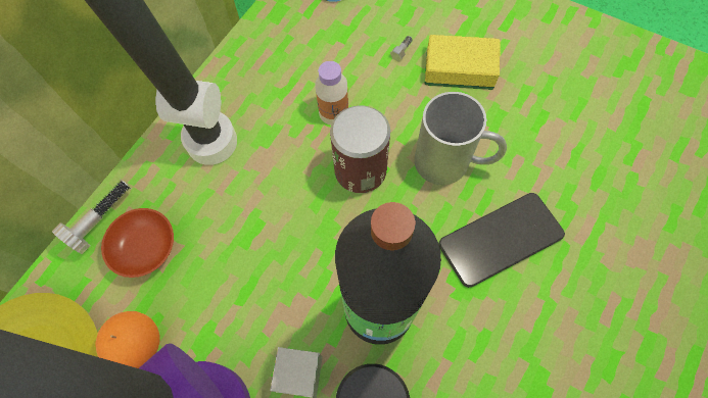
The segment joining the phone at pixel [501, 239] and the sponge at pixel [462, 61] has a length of 26.8 cm.
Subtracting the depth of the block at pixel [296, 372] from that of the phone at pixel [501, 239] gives 10.3 cm.
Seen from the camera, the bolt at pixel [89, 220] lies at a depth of 63.9 cm.
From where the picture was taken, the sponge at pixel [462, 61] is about 72.5 cm away.
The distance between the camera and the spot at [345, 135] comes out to 59.3 cm.
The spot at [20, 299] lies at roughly 61.1 cm from the camera.
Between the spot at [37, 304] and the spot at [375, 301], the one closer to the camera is the spot at [375, 301].
